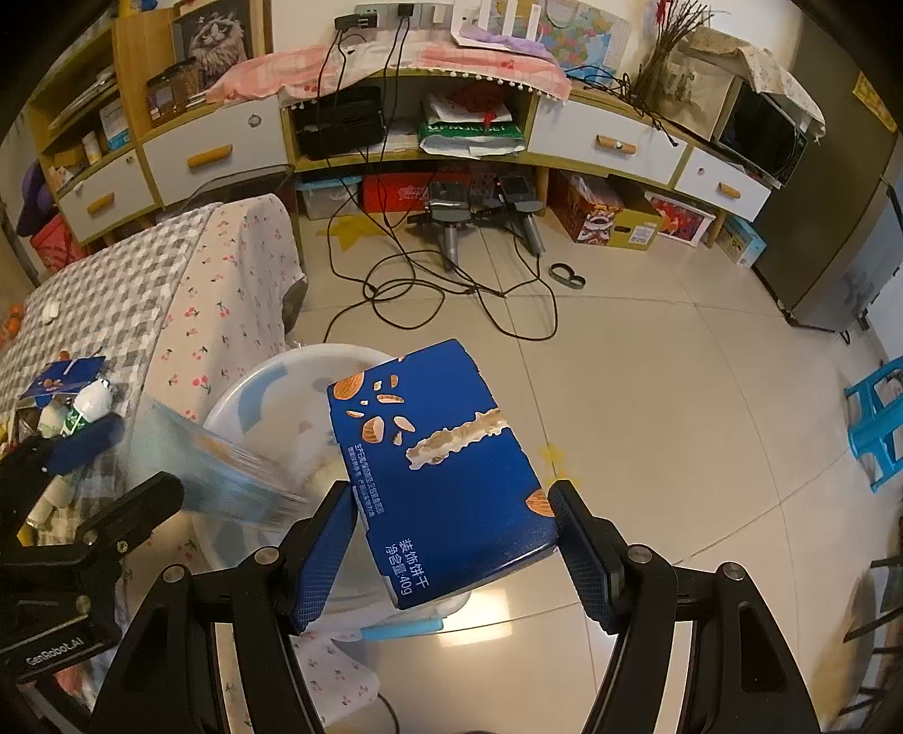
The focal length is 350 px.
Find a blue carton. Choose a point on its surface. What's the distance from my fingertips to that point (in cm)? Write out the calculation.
Where the fingertips would meet: at (456, 493), depth ≈ 12.9 cm
Blue carton: at (452, 506), depth ≈ 10.6 cm
Ahead = object depth - fingertip depth = 10.6 - 12.9 = -2.3 cm
Right of the fingertips ≈ -0.1 cm
Down from the fingertips ≈ -0.2 cm
Total distance = √(ahead² + right² + down²) = √((-2.3)² + (-0.1)² + (-0.2)²) = 2.3 cm
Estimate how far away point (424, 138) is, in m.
0.592
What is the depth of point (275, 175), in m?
0.592
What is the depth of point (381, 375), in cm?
13.4
